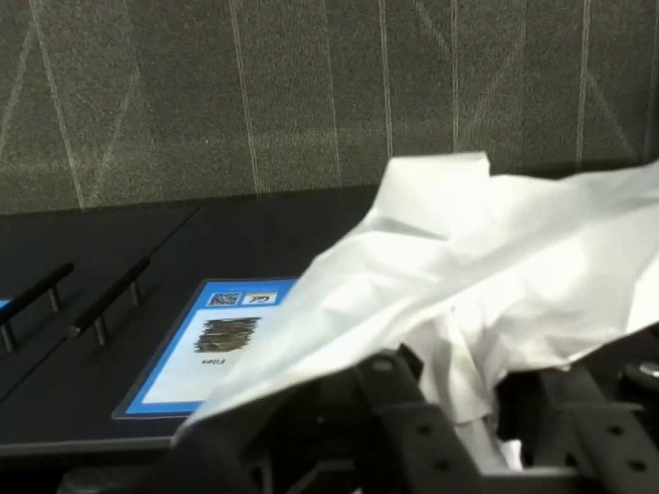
Operator: Give the depth of the point at 180,97 relative to the camera.
1. 33.6 cm
2. 56.6 cm
3. 161.3 cm
4. 95.6 cm
Robot: 4
Operator: Between the point at 581,76 and the point at 248,292, which is at greater depth?
1. the point at 581,76
2. the point at 248,292
Robot: 1
Operator: Compared with the point at 394,96, is the point at 10,287 farther from the camera?
1. No
2. Yes
Robot: 1
